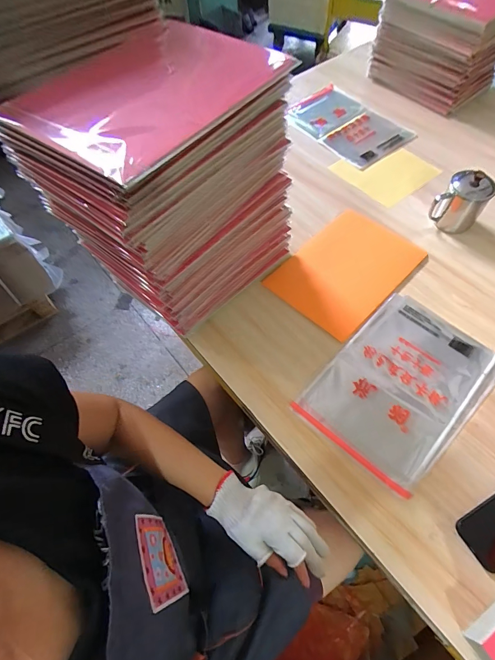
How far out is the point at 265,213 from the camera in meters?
0.61

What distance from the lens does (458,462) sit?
49.9 cm

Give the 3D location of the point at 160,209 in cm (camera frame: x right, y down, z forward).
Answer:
(-10.2, -13.7, 42.0)

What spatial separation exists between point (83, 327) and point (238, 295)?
4.184ft

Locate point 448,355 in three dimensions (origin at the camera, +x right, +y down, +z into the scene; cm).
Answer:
(37.5, 5.1, 60.6)

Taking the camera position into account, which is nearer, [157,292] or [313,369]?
[157,292]

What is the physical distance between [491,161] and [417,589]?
103.4 centimetres

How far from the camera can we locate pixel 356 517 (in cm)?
46.9

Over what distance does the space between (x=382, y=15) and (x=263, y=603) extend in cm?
149.2

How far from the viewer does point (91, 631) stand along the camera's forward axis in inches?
7.83

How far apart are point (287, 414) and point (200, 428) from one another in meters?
0.20

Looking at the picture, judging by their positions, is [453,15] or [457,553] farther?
[453,15]

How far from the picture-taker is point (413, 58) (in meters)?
1.09

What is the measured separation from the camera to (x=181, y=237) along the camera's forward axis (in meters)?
0.47

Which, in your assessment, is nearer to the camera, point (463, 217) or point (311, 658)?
point (463, 217)

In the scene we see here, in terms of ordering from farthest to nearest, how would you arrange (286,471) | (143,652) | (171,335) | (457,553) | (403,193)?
1. (171,335)
2. (286,471)
3. (403,193)
4. (457,553)
5. (143,652)

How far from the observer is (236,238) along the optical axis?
579mm

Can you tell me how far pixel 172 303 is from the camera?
53.7 centimetres

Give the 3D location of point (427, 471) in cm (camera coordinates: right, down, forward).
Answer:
(28.7, 22.8, 49.2)

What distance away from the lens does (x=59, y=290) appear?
5.677 ft

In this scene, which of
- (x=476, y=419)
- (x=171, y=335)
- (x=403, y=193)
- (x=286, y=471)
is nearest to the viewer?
(x=476, y=419)

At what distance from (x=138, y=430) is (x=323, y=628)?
99.8 cm

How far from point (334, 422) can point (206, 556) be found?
29.8 cm
